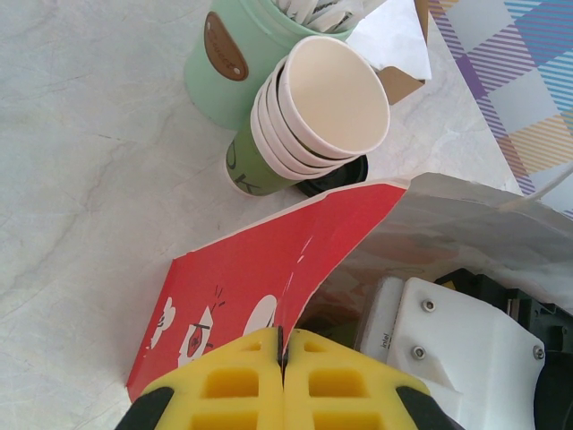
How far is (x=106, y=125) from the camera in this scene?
314mm

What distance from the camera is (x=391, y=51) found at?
0.455 meters

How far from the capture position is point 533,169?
0.668 m

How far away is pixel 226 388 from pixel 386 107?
0.778 feet

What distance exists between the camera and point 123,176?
311mm

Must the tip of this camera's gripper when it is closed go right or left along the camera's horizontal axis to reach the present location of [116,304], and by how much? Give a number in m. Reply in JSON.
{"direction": "left", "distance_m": 0.136}

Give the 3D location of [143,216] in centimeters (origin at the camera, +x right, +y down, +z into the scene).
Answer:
(-12.2, 0.0, 31.2)

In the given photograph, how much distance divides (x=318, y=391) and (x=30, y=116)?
32.6 cm

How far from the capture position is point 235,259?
0.500 ft

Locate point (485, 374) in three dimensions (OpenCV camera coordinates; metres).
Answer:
(0.081, 0.062, 0.137)

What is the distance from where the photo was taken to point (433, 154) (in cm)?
52.8

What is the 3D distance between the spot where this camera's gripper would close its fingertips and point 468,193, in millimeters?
72

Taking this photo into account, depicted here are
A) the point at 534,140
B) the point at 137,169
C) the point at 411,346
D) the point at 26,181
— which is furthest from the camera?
the point at 534,140

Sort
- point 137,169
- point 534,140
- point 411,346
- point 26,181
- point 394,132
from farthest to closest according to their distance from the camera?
point 534,140 → point 394,132 → point 137,169 → point 26,181 → point 411,346

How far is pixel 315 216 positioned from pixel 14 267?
10.33 inches

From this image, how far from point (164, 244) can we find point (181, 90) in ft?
0.521

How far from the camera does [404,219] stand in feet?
0.443

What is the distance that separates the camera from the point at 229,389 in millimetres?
72

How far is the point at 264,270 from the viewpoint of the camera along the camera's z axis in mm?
121

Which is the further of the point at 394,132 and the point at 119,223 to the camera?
the point at 394,132

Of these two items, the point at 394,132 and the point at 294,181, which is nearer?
the point at 294,181

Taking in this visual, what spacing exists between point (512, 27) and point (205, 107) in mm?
576

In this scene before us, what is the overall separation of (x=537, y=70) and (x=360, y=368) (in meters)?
0.734

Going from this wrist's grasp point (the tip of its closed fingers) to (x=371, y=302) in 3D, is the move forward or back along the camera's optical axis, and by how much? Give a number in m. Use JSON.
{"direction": "forward", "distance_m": 0.065}

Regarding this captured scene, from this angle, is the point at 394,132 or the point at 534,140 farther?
the point at 534,140

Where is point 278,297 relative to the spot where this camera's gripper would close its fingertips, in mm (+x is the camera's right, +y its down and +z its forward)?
(-2, -11, 10)

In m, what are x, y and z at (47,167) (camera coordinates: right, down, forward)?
(-0.191, -0.039, 0.285)
